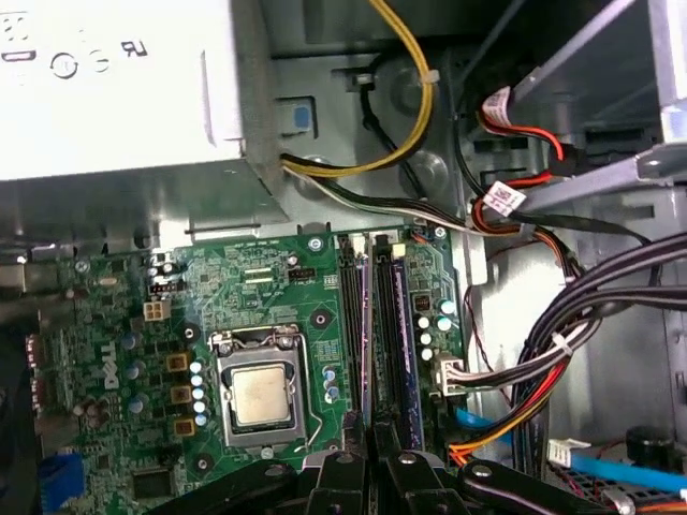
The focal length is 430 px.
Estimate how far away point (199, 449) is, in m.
0.24
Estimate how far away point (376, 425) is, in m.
0.13
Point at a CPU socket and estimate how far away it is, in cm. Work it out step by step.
Location: (259, 359)
Opposite edges: (255, 328), (266, 444)
Size in the image = √((266 - 255)² + (444 - 328)²) = 117 px
Physical size ≈ 6.5 cm
Depth = focal length × physical size / size in the image = 430 × 6.5 / 117 = 23.9 cm
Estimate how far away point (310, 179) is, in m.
0.24
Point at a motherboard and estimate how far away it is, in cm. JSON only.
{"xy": [206, 359], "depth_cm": 24.2}
